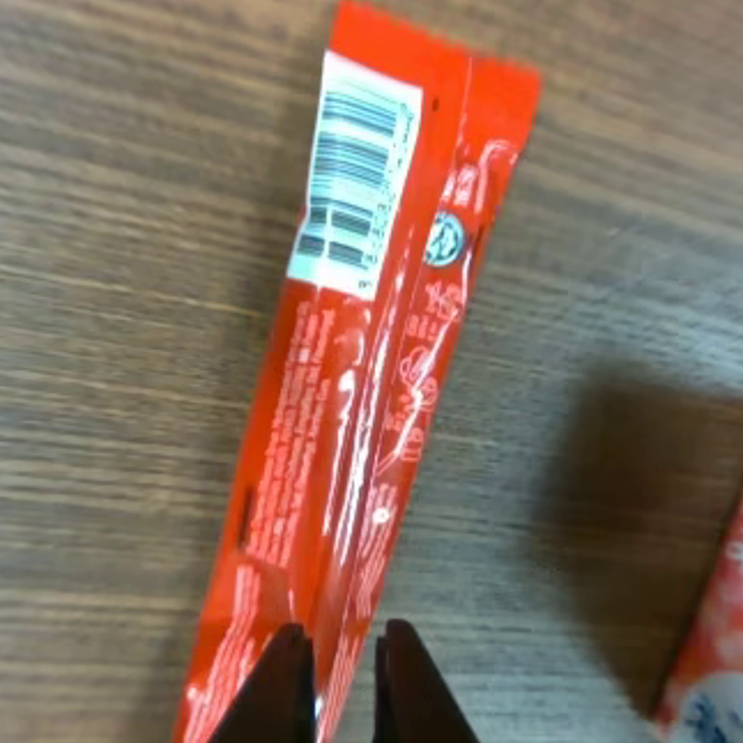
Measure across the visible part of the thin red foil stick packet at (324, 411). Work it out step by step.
Real size: about 2.7 cm
Edge pixels: (255, 396), (426, 435)
Size in pixels = sqrt((426 - 255)^2 + (435 - 396)^2) = 175 px
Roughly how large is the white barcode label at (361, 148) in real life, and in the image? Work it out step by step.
Real size: about 3.1 cm
Edge pixels: (337, 288), (375, 71)
Size in pixels = sqrt((375 - 337)^2 + (288 - 71)^2) = 220 px
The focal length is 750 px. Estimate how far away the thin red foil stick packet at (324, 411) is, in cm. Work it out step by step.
Distance from the camera = focal length * real size / size in pixels = 750 * 2.7 / 175 = 11.6 cm
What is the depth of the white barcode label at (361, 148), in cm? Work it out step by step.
Distance from the camera = focal length * real size / size in pixels = 750 * 3.1 / 220 = 10.6 cm
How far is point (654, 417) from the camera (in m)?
0.144
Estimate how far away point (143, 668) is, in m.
0.125
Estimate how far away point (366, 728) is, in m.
0.141
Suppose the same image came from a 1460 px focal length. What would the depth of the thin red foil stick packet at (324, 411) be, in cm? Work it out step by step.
Distance from the camera = focal length * real size / size in pixels = 1460 * 2.7 / 175 = 22.5 cm
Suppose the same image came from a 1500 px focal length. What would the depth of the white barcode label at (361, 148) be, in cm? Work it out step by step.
Distance from the camera = focal length * real size / size in pixels = 1500 * 3.1 / 220 = 21.1 cm
